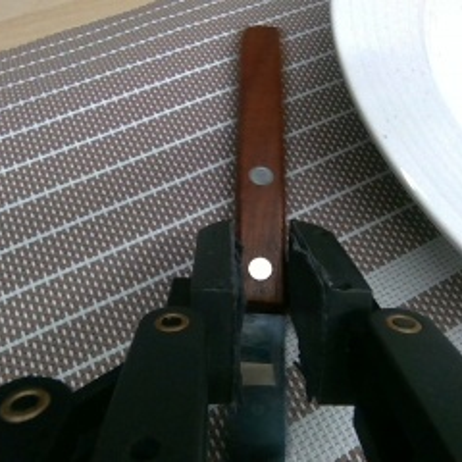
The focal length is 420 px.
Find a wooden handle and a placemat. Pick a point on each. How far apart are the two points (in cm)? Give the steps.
Wooden handle: at (260, 145), depth ≈ 11.0 cm
Placemat: at (37, 166), depth ≈ 12.5 cm
Offset across the image ≈ 6.6 cm
Depth offset = 12.5 - 11.0 = 1.5 cm
Straight-line distance = √(offset across the image² + depth offset²) = √(6.6² + 1.5²) = 6.8 cm
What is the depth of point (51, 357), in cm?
10.2
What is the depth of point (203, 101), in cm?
13.7
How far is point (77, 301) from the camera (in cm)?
10.8
